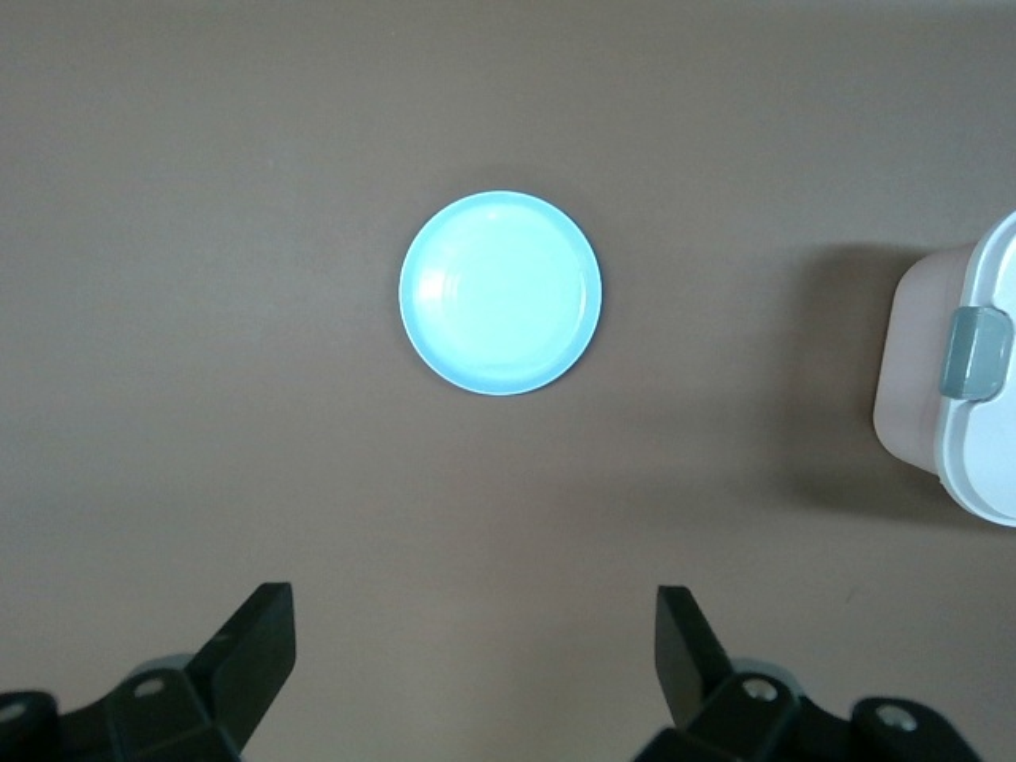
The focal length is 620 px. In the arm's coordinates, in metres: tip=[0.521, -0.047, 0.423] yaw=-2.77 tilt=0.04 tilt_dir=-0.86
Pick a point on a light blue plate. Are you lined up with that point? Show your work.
Light blue plate: at (499, 291)
Where the gripper would land: (509, 428)
Offset right in the picture: about -0.006 m
Offset up in the picture: about 0.131 m
Picture right, in the arm's axes = (cos(yaw), sin(yaw)) = (cos(-2.77), sin(-2.77)) = (-0.932, -0.363)
Picture up, in the arm's axes = (-sin(yaw), cos(yaw)) = (0.363, -0.932)
Move = offset right * picture right + offset up * picture up = -0.006 * (-0.932, -0.363) + 0.131 * (0.363, -0.932) = (0.053, -0.120) m
Goal = tip + move = (0.521, -0.047) + (0.053, -0.120) = (0.574, -0.167) m
Distance to move = sqrt(0.053^2 + (-0.120)^2) = 0.131 m
Lined up (within 0.02 m)? 0.131 >= 0.02, so no
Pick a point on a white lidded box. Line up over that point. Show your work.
White lidded box: at (972, 383)
Where the gripper would land: (509, 428)
Offset right in the picture: about 0.330 m
Offset up in the picture: about 0.045 m
Picture right, in the arm's axes = (cos(yaw), sin(yaw)) = (cos(-2.77), sin(-2.77)) = (-0.932, -0.363)
Picture up, in the arm's axes = (-sin(yaw), cos(yaw)) = (0.363, -0.932)
Move = offset right * picture right + offset up * picture up = 0.330 * (-0.932, -0.363) + 0.045 * (0.363, -0.932) = (-0.291, -0.162) m
Goal = tip + move = (0.521, -0.047) + (-0.291, -0.162) = (0.230, -0.209) m
Distance to move = sqrt((-0.291)^2 + (-0.162)^2) = 0.333 m
Lined up before moving (within 0.02 m)? 0.333 >= 0.02, so no
